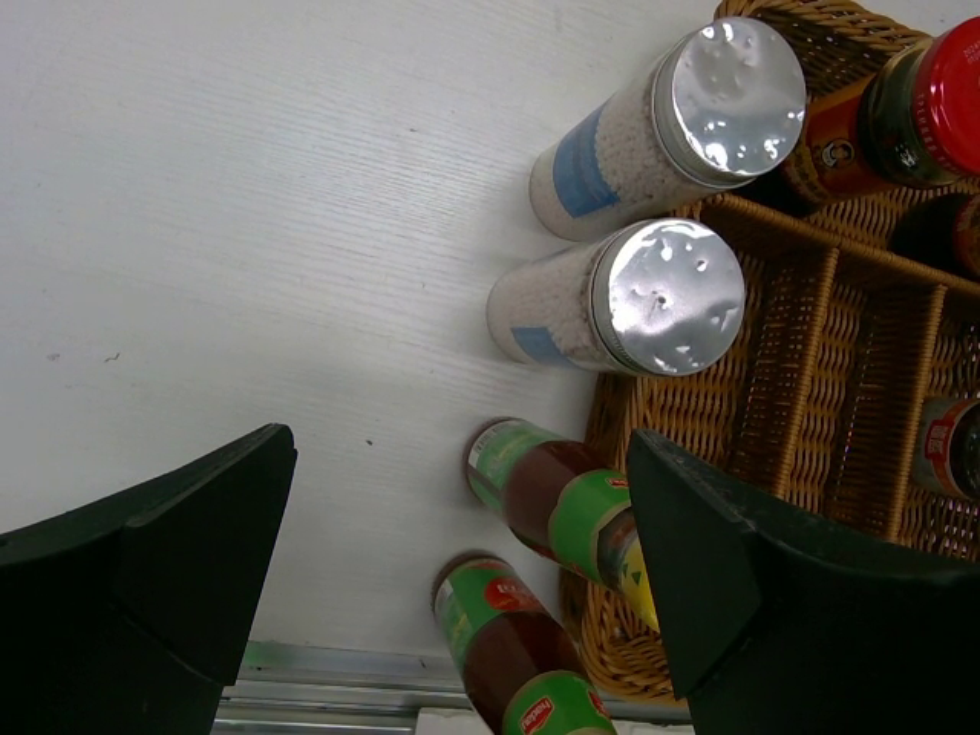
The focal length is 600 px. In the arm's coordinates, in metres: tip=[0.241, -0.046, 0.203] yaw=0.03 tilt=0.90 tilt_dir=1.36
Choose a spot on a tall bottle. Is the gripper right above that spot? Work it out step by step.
Tall bottle: pixel (567, 506)
Where the gripper would land: (371, 397)
Offset right in the image ≈ 0.058 m
Offset up in the image ≈ -0.033 m
Image right, in the arm's axes = (cos(yaw), sin(yaw)) = (cos(0.03), sin(0.03)) = (1.000, 0.030)
Image up, in the arm's axes = (-sin(yaw), cos(yaw)) = (-0.030, 1.000)
Move = offset right × image right + offset up × image up = 0.058 × (1.000, 0.030) + (-0.033) × (-0.030, 1.000) = (0.059, -0.031) m
New position = tip + move = (0.241, -0.046) + (0.059, -0.031) = (0.300, -0.077) m
Length of the move = √(0.059² + (-0.031)²) = 0.067 m
Lined up (within 0.02 m)? 0.067 ≥ 0.02, so no
